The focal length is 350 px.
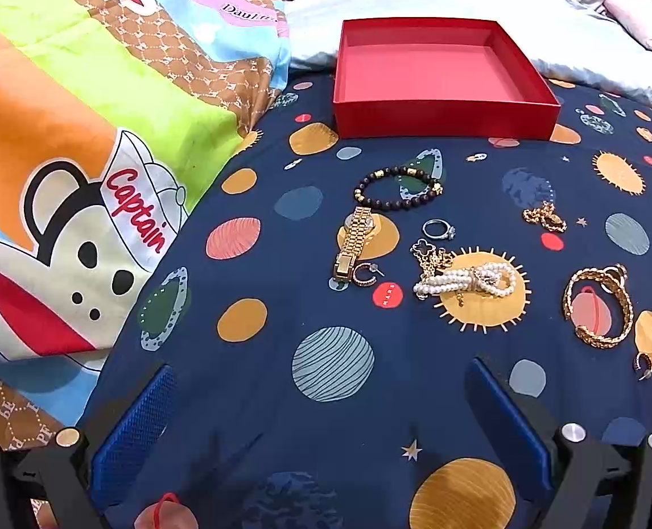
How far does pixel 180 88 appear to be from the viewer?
0.346 meters

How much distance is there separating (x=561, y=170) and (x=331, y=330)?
0.889 feet

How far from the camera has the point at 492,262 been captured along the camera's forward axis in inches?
8.92

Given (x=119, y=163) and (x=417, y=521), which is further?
(x=119, y=163)

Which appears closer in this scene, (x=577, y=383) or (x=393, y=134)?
(x=577, y=383)

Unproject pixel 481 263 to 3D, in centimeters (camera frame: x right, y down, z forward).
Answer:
(10.8, -0.1, 22.8)

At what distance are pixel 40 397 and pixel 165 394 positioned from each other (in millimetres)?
211

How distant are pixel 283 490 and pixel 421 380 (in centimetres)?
9.6

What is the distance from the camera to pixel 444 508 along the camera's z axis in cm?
13.5

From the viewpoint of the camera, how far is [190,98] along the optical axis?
0.348 m

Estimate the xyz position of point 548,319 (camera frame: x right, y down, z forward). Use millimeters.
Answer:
(144, 36, 191)

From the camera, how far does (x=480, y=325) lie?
0.198 m

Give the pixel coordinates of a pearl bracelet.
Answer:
[469,280]

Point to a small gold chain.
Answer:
(544,217)

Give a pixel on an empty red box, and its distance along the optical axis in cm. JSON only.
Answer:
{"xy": [438, 72], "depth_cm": 40.4}

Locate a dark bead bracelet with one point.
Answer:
(398, 186)

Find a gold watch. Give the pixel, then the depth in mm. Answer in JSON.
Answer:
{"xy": [355, 242], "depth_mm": 254}

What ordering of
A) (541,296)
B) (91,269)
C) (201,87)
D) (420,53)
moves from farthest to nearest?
(420,53) > (201,87) > (91,269) > (541,296)

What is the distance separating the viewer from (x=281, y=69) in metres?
0.481

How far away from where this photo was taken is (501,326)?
0.641ft

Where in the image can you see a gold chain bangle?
(597, 308)

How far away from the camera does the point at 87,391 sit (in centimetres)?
21.2

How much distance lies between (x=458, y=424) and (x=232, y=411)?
126 mm
